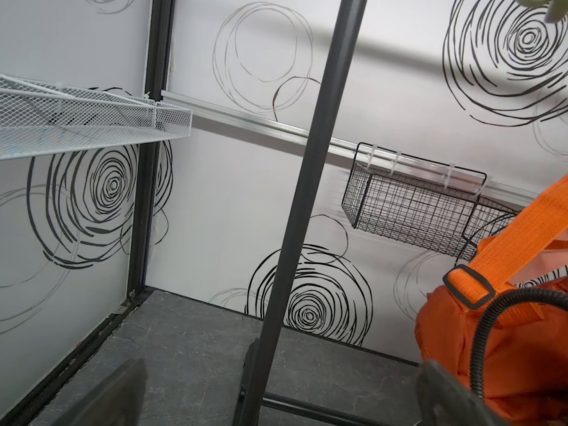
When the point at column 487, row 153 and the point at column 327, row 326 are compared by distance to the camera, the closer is the point at column 487, row 153.
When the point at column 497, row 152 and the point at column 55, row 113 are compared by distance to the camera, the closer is the point at column 55, row 113.
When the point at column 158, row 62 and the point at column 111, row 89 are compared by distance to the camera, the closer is the point at column 111, row 89.
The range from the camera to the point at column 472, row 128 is 56.8 centimetres.
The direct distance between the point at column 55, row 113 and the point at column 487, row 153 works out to 72.3 centimetres.
